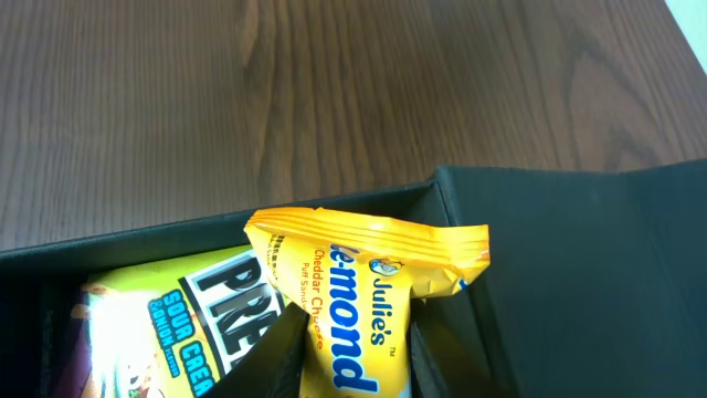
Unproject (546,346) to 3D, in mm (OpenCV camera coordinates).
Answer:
(75, 57, 136)

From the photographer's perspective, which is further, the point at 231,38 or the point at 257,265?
the point at 231,38

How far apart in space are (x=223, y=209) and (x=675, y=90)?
342 millimetres

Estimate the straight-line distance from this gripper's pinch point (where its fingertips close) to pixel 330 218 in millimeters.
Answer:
30

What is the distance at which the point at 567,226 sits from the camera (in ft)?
0.58

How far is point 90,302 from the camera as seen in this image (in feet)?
0.51

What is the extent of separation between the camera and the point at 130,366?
148mm

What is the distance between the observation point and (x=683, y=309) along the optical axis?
8.40 inches

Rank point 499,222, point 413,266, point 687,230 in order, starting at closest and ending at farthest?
1. point 413,266
2. point 499,222
3. point 687,230

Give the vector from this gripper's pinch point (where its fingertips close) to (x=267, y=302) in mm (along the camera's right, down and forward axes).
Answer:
(-37, 13, 69)

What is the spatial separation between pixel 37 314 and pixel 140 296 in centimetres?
4.4

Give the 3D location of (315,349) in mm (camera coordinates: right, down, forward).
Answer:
(-8, 34, 79)

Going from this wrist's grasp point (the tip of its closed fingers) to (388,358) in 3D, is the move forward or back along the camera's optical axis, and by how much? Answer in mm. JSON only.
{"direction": "back", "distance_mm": 18}

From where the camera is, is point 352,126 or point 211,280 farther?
point 352,126

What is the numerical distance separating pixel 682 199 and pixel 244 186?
0.958 ft

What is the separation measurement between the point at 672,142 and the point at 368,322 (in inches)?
11.79

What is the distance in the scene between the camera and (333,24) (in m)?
0.26

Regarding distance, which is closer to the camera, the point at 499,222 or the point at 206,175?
the point at 499,222

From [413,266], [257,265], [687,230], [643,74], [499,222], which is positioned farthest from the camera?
[643,74]

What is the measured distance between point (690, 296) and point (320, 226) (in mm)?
257

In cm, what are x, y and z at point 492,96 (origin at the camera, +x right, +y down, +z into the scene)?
(10.0, -7.1, 25.2)

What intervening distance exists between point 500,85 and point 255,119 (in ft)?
0.57

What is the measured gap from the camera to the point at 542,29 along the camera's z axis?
0.909 feet

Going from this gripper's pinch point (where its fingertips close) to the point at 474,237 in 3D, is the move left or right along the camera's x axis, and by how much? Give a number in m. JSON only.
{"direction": "right", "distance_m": 0.034}

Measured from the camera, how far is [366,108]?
9.35 inches

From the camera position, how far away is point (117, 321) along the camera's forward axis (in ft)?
0.50

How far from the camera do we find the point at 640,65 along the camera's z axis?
0.28 metres
